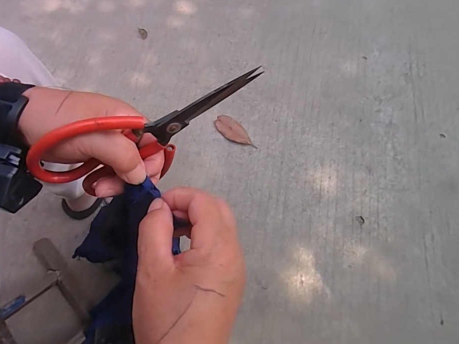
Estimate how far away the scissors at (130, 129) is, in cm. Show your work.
Opposite edges: (30, 148), (254, 79)
Actual span parallel to the image plane ~ 19.1 cm
Span in pixels = sqrt((254 - 30)**2 + (148 - 79)**2) = 234 px
Focal length ~ 280 px
Depth = focal length * actual span / span in pixels = 280 * 19.1 / 234 = 22.9 cm
